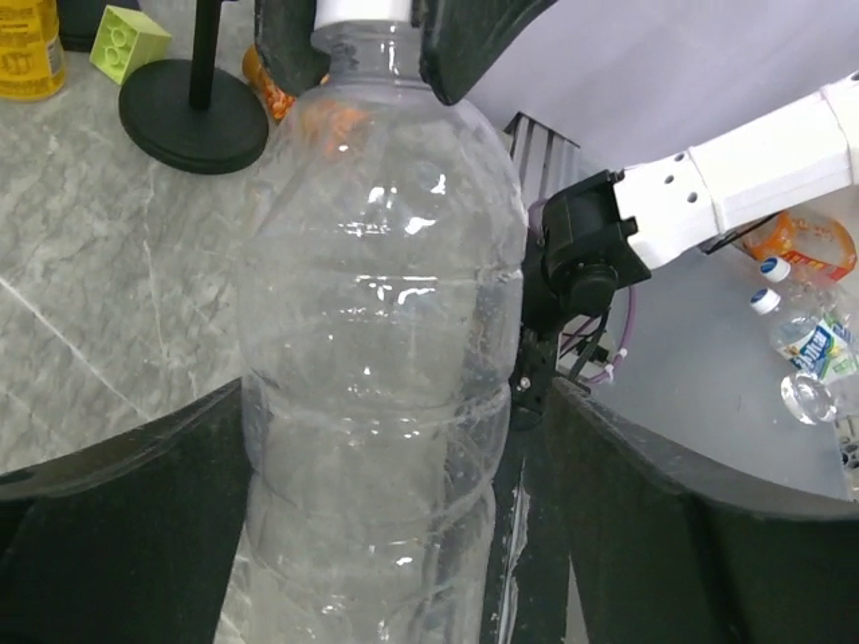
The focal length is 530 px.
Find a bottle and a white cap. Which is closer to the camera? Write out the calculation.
Bottle: at (380, 275), depth ≈ 8.9 cm
White cap: at (765, 301), depth ≈ 64.6 cm
Depths: 8.9 < 64.6
Closer to the camera: bottle
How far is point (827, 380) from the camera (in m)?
0.625
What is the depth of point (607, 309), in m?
0.409
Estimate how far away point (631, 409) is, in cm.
50.5
